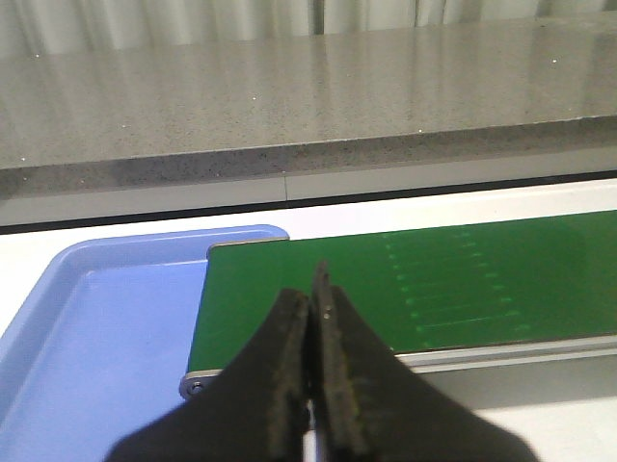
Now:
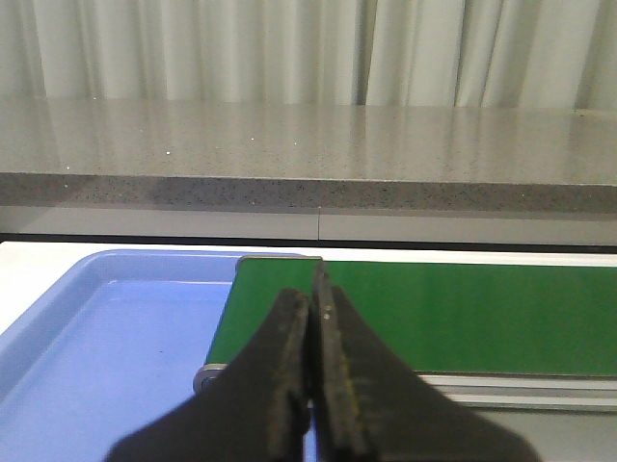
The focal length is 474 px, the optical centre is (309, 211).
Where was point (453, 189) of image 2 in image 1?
[412, 140]
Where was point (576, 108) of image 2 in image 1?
[537, 15]
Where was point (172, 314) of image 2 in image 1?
[152, 301]
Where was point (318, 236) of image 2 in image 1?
[286, 197]
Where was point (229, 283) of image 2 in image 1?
[203, 265]
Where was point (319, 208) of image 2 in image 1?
[283, 172]
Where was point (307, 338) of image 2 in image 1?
on the gripper
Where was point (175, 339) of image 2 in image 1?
[159, 328]
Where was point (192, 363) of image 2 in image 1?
[179, 355]
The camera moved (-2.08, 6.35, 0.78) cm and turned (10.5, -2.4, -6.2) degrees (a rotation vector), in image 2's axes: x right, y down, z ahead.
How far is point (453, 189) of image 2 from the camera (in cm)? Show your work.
Same point in image 1: (412, 140)
Lens distortion: small
Without the rotation = (412, 140) rotated by (-10.5, 2.4, 6.2) degrees = (434, 240)
Disparity in y = 240 − 189 = 51 px
Pixels from centre = 240 − 211 = 29 px
Depth = (focal length × move down − pixels from centre × move ahead) / disparity = (474 × 6.35 − 29 × 0.78) / 51 = (3009.9 − 22.62) / 51 = 2987.28 / 51 = 58.6 cm
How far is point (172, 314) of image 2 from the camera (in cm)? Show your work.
Same point in image 1: (152, 301)
Lens distortion: small
Without the rotation = (152, 301) rotated by (-10.5, 2.4, 6.2) degrees = (153, 376)
Disparity in y = 376 − 314 = 62 px
Pixels from centre = 376 − 211 = 165 px
Depth = (focal length × move down − pixels from centre × move ahead) / disparity = (474 × 6.35 − 165 × 0.78) / 62 = (3009.9 − 128.7) / 62 = 2881.2 / 62 = 46.5 cm
